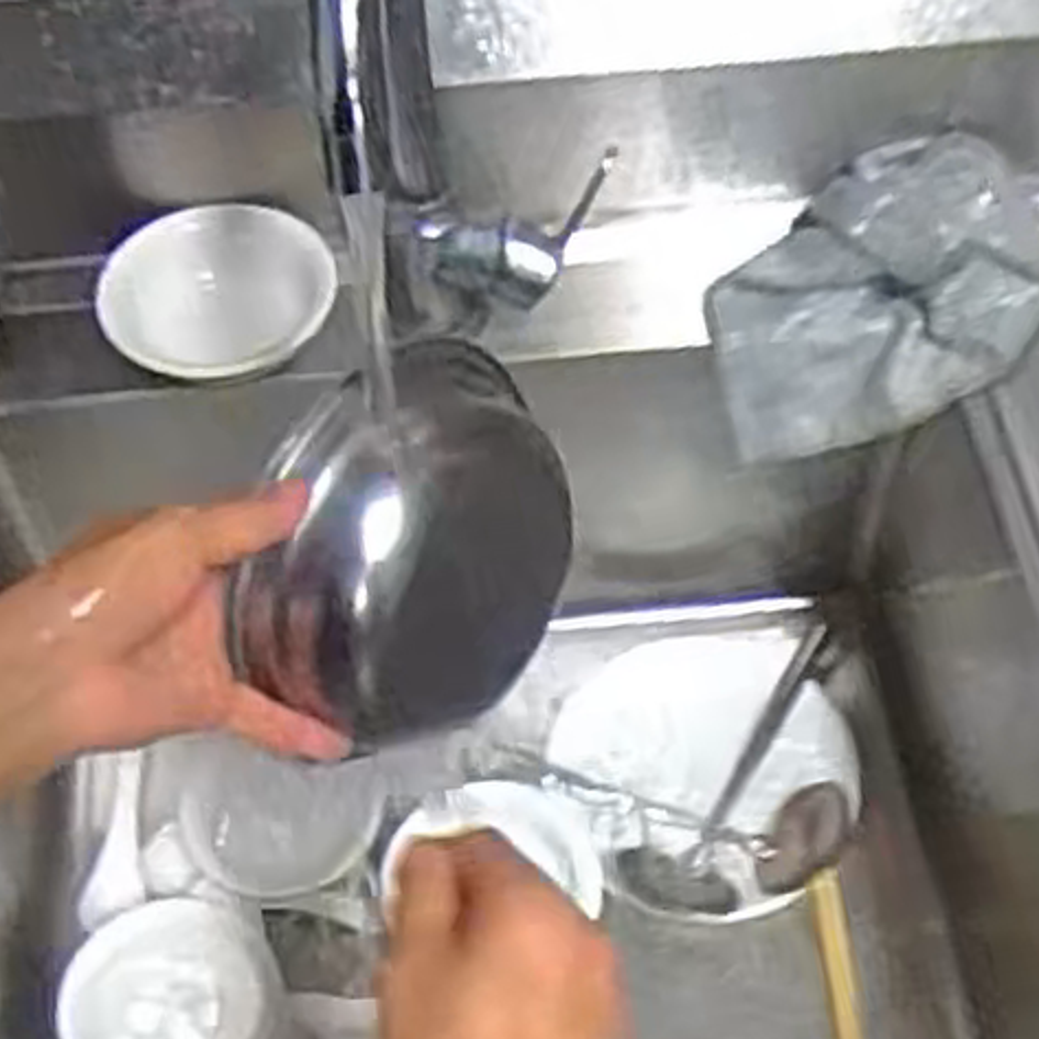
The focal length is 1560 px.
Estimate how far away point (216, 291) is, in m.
0.751
